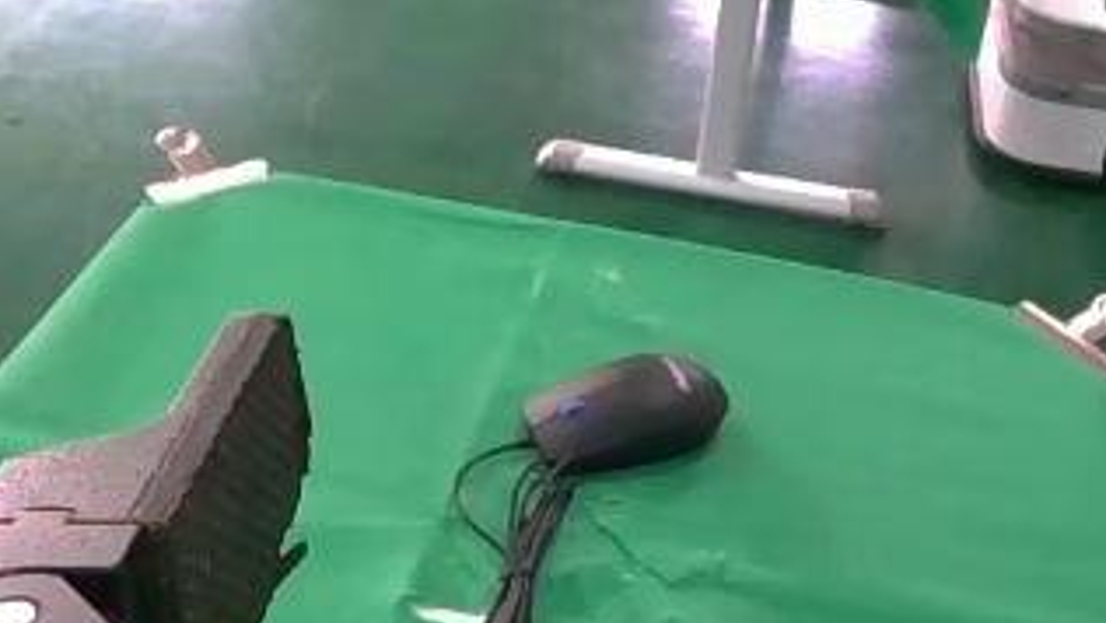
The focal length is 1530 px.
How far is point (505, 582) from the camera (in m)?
0.674
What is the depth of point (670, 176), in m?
2.222
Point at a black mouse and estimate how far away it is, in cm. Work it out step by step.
Position in the image: (638, 411)
Opposite edges: (531, 431), (727, 392)
Span in pixels = sqrt((727 - 531)^2 + (431 - 392)^2) = 200 px
Physical span: about 9.9 cm
Distance from the camera = focal length * physical span / span in pixels = 1530 * 9.9 / 200 = 75.7 cm
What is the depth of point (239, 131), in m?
2.279
